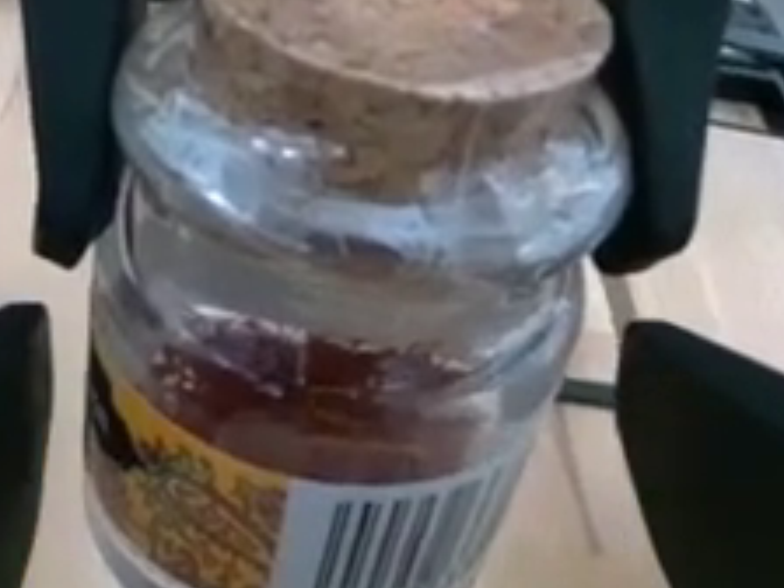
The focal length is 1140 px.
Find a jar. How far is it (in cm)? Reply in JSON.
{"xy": [365, 124], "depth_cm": 7.3}
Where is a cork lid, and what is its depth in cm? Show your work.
Location: (407, 36)
Endpoints: (201, 43), (607, 43)
Size in pixels = 607 - 201 = 406 px
True size ≈ 2.9 cm
Depth = focal length · true size / size in pixels = 1140 · 2.9 / 406 = 8.1 cm
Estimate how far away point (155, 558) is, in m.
0.096
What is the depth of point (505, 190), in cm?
7.6
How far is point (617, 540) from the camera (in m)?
0.431
